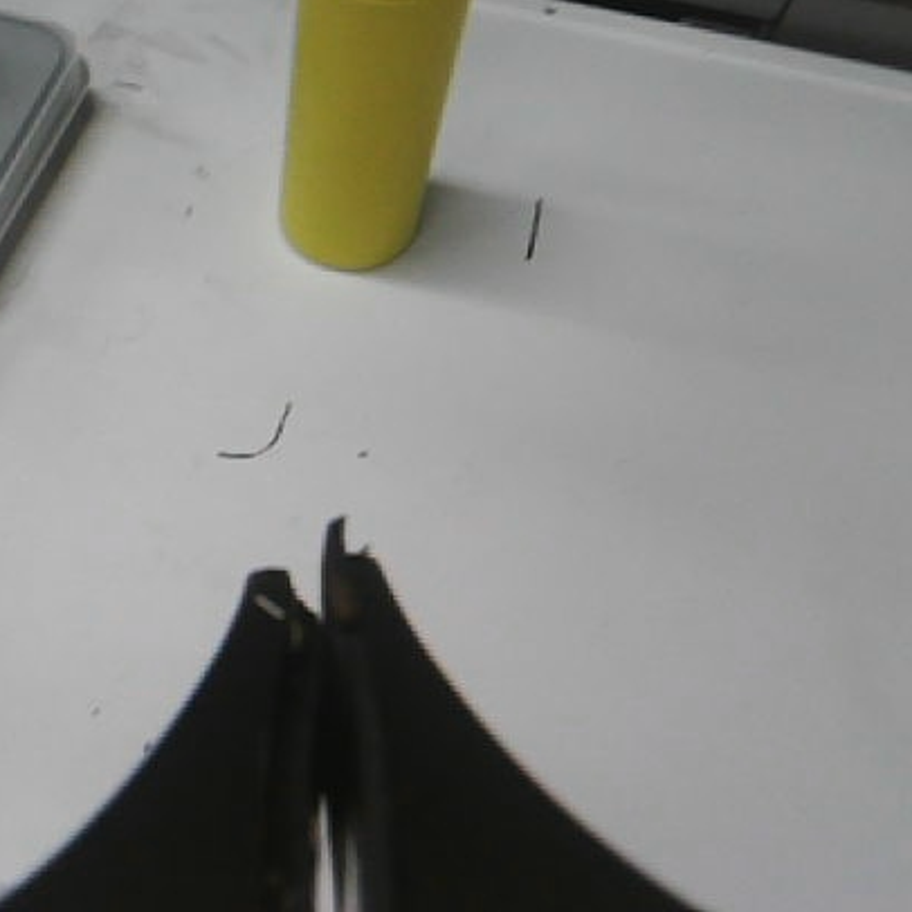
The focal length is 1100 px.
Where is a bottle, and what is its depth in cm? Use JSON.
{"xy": [374, 59], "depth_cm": 39.0}
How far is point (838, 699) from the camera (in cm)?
38.6
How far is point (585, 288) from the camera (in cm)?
49.1
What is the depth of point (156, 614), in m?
0.39
